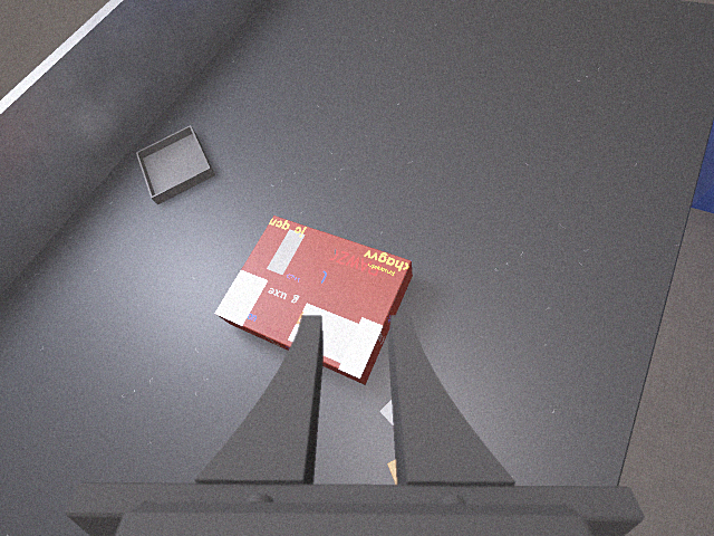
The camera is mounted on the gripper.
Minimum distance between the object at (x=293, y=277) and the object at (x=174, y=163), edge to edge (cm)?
14.7
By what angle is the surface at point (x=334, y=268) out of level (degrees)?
0
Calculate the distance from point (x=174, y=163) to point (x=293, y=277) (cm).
29.1
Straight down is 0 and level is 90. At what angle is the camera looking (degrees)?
27
